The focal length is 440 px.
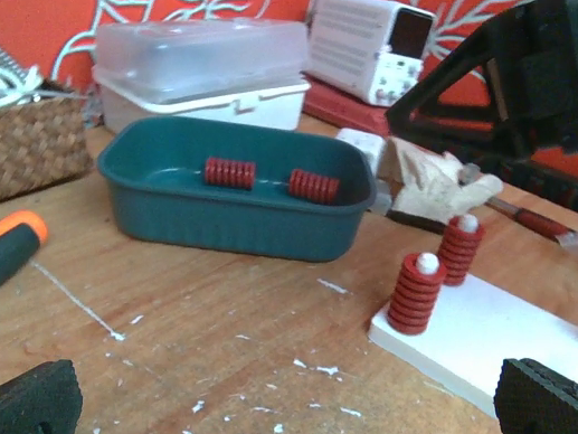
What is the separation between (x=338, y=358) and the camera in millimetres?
301

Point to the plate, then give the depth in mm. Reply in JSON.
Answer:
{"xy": [501, 339], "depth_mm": 317}

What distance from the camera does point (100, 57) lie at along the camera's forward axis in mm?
529

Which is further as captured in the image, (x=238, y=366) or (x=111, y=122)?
(x=111, y=122)

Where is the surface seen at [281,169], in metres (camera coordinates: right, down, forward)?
(-0.009, -0.053, 0.496)

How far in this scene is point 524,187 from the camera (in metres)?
0.659

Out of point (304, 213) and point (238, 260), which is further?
point (238, 260)

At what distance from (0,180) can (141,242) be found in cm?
13.9

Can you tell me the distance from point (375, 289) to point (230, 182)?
0.652 ft

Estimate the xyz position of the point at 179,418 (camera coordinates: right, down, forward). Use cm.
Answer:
(-6.3, 11.6, 24.6)

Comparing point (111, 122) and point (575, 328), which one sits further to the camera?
point (111, 122)

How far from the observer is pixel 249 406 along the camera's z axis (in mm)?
260

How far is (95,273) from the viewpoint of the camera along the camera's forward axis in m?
0.341

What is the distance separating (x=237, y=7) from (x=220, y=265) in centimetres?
51.3

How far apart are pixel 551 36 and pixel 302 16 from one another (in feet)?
2.348

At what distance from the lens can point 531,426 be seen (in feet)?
0.266

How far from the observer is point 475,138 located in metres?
0.221

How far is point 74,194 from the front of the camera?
433 millimetres
